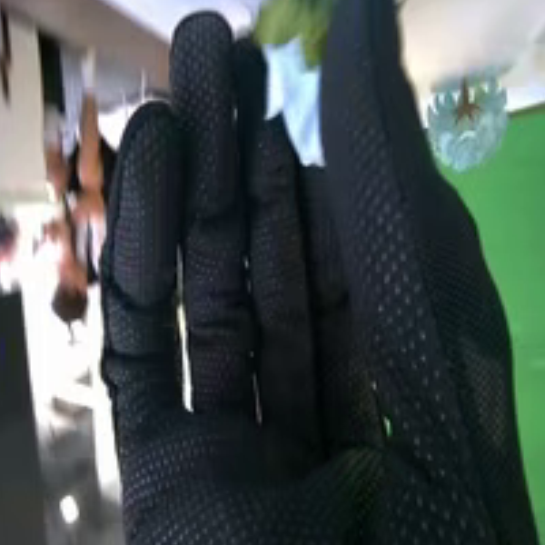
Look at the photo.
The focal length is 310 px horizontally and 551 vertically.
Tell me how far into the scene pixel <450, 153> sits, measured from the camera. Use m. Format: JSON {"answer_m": 0.208}
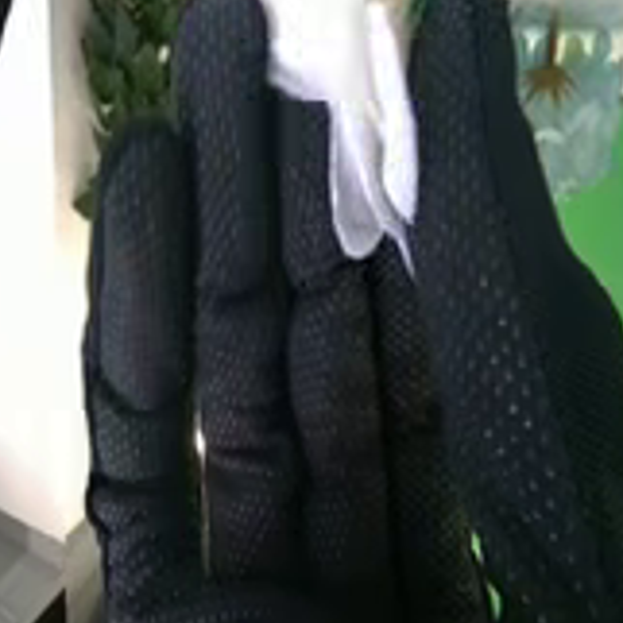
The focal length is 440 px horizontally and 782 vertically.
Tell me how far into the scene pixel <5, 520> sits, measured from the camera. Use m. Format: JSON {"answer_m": 3.048}
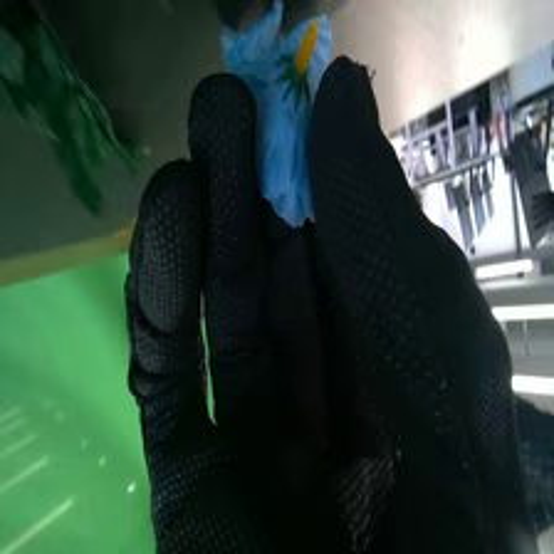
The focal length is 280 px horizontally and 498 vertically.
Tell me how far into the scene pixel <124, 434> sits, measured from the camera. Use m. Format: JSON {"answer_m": 1.222}
